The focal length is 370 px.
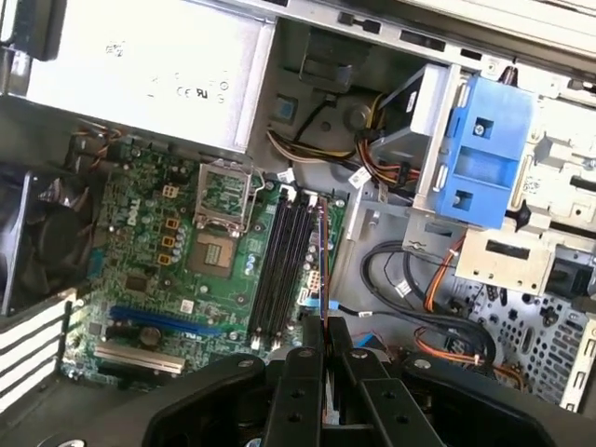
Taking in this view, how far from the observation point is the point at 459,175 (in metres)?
0.21

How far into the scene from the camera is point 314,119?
1.205 ft

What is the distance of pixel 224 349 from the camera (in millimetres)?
381

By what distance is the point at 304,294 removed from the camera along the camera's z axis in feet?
1.21

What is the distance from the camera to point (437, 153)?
218 millimetres

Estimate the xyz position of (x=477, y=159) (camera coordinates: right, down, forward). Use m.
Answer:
(0.107, -0.041, 0.220)

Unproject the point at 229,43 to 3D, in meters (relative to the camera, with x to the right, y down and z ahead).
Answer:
(-0.040, -0.107, 0.211)

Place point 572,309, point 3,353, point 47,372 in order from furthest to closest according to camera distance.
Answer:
point 47,372
point 3,353
point 572,309

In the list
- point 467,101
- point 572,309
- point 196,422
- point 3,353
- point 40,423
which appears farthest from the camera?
point 40,423

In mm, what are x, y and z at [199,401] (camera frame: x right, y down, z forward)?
(-25, 44, 91)

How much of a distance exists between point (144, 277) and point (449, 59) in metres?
0.32

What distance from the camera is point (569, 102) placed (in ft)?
0.73

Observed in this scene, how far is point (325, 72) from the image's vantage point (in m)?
0.22

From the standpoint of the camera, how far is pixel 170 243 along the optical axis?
1.178 ft

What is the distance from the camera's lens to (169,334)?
0.38 metres

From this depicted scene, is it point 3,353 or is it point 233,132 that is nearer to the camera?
point 233,132

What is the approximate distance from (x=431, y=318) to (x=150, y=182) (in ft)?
1.00

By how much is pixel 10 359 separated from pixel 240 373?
29.8 cm

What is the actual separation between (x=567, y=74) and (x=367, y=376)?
22.3cm

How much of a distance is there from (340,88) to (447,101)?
63 millimetres

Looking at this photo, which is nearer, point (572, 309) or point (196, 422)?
point (196, 422)

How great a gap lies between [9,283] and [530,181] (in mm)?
324

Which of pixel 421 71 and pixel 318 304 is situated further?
pixel 318 304
